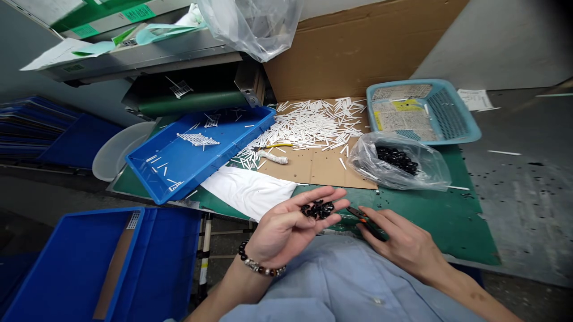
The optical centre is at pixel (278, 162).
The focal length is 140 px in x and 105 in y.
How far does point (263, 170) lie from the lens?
477 millimetres

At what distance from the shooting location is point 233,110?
644mm

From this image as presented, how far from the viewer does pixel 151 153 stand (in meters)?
0.641

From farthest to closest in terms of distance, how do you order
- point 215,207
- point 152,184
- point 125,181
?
1. point 125,181
2. point 152,184
3. point 215,207

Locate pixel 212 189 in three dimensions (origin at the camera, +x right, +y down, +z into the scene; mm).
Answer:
(-230, 126, 496)

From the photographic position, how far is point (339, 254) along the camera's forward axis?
8.29 inches

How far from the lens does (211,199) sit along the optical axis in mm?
482

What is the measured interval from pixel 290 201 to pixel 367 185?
0.936 ft

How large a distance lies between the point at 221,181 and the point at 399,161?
0.537m

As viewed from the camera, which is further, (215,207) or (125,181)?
(125,181)

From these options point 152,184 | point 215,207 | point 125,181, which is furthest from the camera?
point 125,181

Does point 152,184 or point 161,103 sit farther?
point 152,184

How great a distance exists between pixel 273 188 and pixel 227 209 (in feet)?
0.577

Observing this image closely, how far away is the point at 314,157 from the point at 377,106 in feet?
1.050

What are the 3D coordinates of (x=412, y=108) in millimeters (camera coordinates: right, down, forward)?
(432, -229, 457)

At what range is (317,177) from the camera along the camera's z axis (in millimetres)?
426

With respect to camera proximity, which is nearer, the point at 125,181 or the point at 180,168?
the point at 180,168

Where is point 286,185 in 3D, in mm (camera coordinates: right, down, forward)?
(24, 93, 420)

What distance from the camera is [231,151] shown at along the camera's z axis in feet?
1.786

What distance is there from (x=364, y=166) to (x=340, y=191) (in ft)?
0.722

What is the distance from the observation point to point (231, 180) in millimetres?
492

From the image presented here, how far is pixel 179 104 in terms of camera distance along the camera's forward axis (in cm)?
48.4

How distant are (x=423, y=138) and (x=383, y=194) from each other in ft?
0.817
